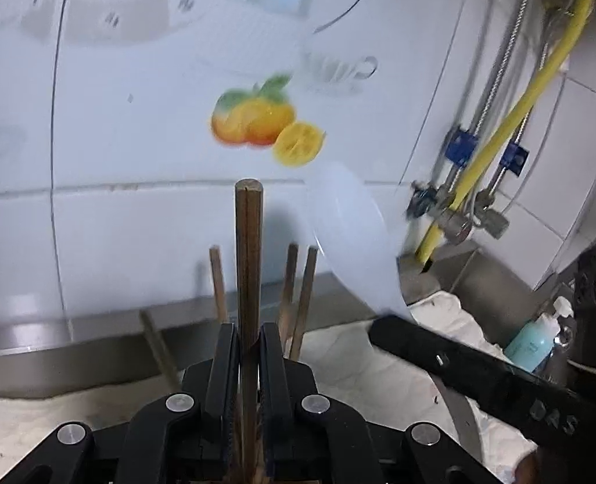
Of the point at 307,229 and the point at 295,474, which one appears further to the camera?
the point at 307,229

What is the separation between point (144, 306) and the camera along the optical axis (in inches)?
10.56

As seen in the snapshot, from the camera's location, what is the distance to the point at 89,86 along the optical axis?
0.506ft

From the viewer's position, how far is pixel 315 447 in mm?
71

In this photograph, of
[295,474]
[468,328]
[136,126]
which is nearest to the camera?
[295,474]

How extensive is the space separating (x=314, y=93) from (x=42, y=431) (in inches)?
14.28

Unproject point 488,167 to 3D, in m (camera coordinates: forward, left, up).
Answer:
(0.461, -0.281, 0.105)

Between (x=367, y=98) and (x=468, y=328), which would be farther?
(x=468, y=328)

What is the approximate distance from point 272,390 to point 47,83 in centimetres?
17.9

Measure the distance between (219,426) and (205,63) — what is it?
0.19 metres

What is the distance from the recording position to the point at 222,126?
0.722 ft

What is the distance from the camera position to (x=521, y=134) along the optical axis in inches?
16.30

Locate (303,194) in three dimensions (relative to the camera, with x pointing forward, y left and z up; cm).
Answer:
(30.2, -0.5, 4.0)

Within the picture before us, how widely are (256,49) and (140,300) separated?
20.6 cm

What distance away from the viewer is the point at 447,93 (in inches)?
13.25

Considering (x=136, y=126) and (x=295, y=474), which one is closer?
(x=295, y=474)

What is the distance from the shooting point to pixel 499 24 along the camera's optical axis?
0.32 metres

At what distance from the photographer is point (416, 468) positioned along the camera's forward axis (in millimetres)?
61

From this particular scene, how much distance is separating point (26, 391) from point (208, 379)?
0.23 m

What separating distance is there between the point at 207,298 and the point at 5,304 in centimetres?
16.9

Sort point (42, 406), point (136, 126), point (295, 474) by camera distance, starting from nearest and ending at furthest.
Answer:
point (295, 474) < point (136, 126) < point (42, 406)

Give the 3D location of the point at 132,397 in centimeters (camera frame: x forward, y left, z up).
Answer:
(26.8, 14.0, -13.8)

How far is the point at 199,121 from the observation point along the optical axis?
208 millimetres
